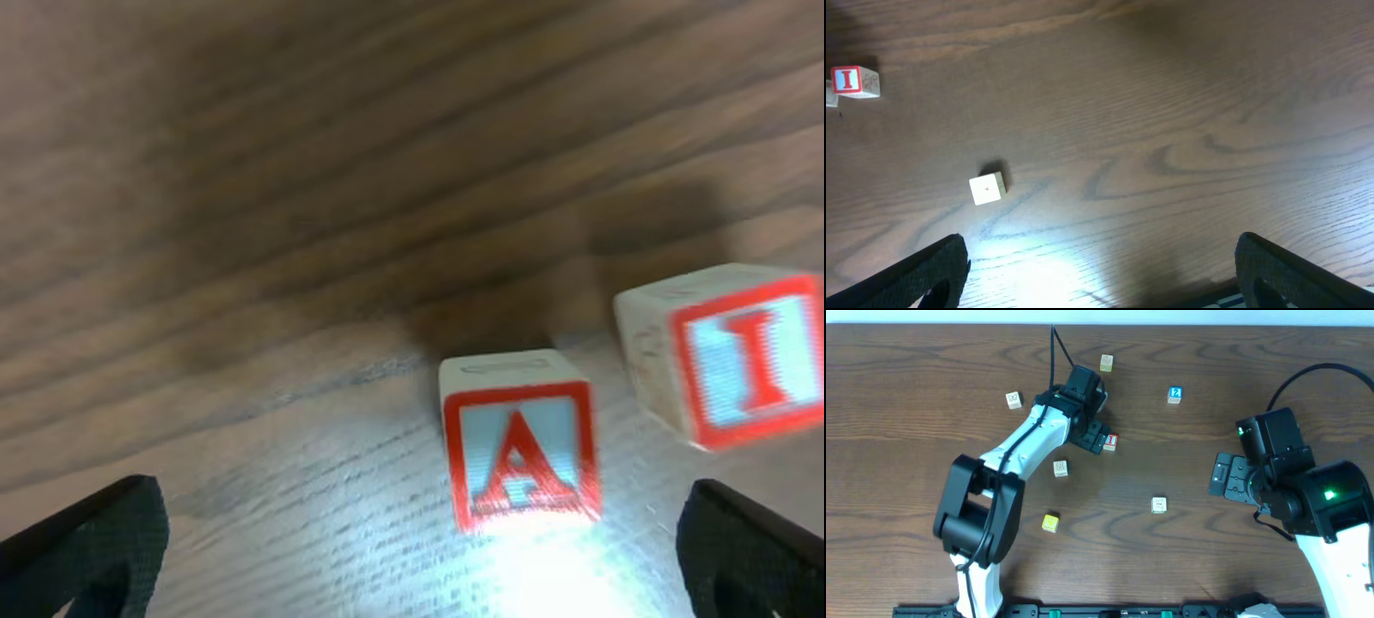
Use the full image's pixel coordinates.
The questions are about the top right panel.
### how far do the fingers have to go forward to get to the plain block at (987, 188)
A rough figure will do.
~200 mm

### Left of the end effector or right of it, where's the plain block at (987, 188)?
left

